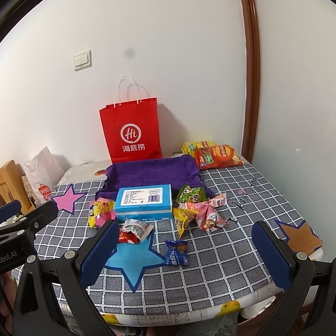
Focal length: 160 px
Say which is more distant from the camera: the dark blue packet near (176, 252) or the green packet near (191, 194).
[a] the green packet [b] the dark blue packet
a
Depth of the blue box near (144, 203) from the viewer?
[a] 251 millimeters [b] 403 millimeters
b
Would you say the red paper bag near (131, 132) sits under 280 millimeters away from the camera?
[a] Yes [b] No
b
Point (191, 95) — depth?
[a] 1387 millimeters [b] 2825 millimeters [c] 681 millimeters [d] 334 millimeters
c
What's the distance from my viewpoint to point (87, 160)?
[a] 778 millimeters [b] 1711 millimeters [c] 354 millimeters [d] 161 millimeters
a
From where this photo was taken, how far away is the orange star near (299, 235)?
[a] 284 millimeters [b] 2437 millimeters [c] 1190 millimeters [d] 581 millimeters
a
